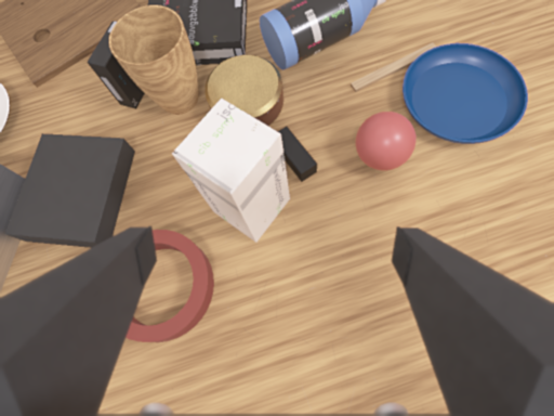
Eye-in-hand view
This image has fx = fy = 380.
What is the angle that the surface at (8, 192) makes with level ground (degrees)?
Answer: 90°
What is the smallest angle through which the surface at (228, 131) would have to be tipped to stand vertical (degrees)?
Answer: 90°
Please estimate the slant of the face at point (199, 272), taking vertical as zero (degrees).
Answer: 90°
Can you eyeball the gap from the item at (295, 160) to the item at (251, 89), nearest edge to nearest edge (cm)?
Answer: 2 cm
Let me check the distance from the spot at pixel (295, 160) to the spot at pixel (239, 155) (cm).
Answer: 12 cm
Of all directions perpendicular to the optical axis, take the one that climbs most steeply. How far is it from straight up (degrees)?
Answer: 69°
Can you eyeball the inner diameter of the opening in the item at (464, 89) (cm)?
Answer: 12 cm
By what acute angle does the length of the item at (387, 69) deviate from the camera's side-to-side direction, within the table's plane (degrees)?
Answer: 28°
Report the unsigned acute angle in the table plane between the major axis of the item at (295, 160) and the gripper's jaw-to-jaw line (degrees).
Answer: 56°
